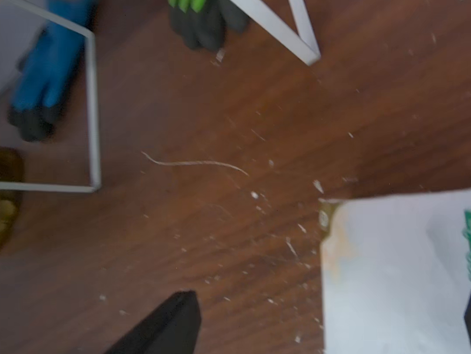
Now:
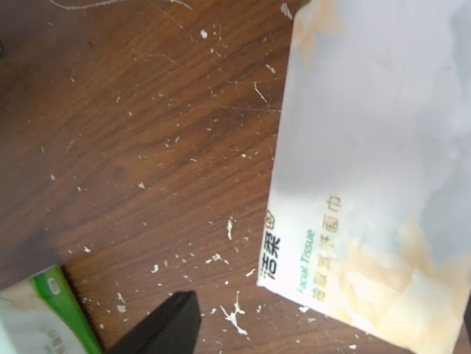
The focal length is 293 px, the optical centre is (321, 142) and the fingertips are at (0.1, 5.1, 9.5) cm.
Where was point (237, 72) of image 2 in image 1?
[274, 227]
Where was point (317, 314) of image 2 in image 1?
out of view
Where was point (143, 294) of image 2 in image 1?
out of view
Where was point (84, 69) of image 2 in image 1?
[156, 209]
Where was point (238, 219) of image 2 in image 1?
out of view
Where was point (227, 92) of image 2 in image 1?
[264, 242]
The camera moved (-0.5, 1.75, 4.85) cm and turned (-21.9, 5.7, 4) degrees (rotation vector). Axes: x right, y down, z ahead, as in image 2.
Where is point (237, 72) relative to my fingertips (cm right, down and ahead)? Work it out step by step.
In image 1: (274, 227)
Lens distortion: small, but non-square pixels can throw off triangulation
Estimated depth ≈ 18.4 cm
Right of the camera ≈ -5.3 cm
Down from the camera ≈ -4.1 cm
Offset = (right, down, depth) - fingertips = (-5.3, -4.1, 18.4) - (0.1, 5.1, 9.5) = (-5.4, -9.2, 8.9) cm
Between the fingers? no
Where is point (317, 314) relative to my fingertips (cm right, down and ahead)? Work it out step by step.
In image 1: out of view, so can't triangulate
Estimated depth ≈ 19.2 cm
Right of the camera ≈ -0.3 cm
Down from the camera ≈ 10.5 cm
Offset = (right, down, depth) - fingertips = (-0.3, 10.5, 19.2) - (0.1, 5.1, 9.5) = (-0.4, 5.4, 9.7) cm
Between the fingers? no
